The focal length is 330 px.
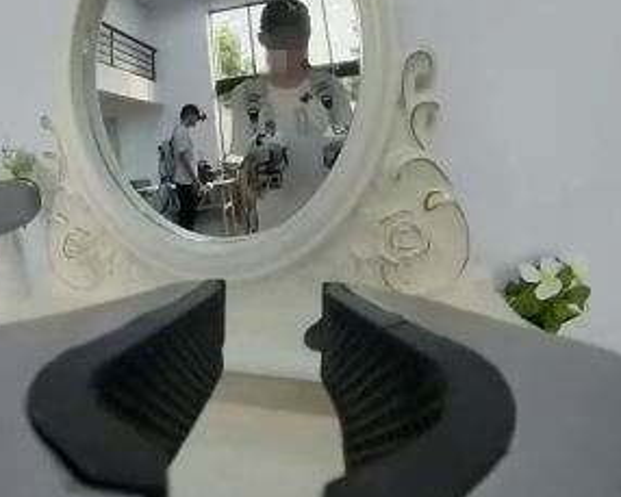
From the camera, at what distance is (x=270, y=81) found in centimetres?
40.2

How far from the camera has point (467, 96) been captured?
374 millimetres

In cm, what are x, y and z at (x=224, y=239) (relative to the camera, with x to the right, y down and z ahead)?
(-12.2, -0.9, 46.9)

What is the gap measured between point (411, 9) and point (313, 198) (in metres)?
0.280

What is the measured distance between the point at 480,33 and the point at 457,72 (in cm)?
6.7

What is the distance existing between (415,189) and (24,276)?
26.38 inches

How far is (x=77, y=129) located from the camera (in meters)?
0.416

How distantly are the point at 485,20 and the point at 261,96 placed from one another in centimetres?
32.8

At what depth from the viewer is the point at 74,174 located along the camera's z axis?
44.2 centimetres

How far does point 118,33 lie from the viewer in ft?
1.304

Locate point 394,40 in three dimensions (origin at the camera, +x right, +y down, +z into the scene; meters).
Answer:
(0.107, -0.239, 0.331)

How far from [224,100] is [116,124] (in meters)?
0.194

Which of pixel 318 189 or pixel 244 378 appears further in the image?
pixel 244 378

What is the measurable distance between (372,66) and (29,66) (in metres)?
0.597

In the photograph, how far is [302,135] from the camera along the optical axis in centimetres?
41.6

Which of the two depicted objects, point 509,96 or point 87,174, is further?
point 87,174

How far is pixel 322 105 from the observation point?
40.0 centimetres

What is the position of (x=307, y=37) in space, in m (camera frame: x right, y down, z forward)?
(0.000, -0.277, 0.376)

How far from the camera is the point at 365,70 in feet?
1.156

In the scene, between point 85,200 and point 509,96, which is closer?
point 509,96

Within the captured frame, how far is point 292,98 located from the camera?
1.326 feet
